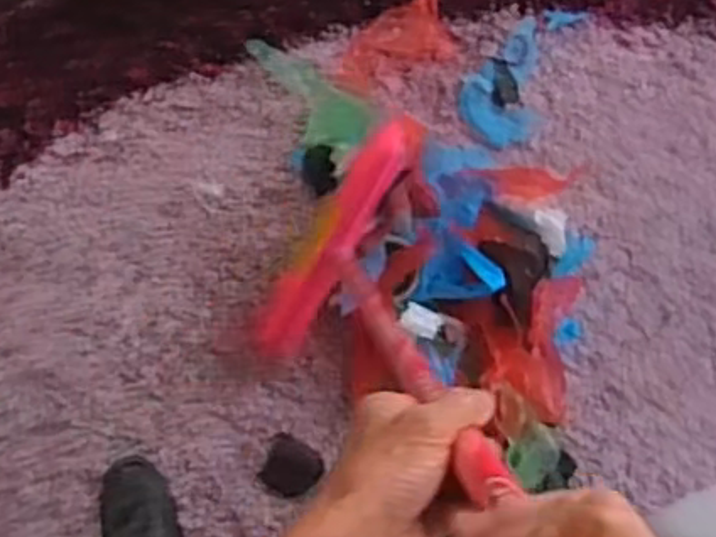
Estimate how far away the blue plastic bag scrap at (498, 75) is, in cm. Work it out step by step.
Edges: (520, 21), (506, 149)
Physical size ≈ 17.3 cm
Size in the image = sqrt((520 - 506)^2 + (149 - 21)^2) = 129 px
Focal length ≈ 950 px
Depth = focal length * physical size / size in the image = 950 * 17.3 / 129 = 127.4 cm
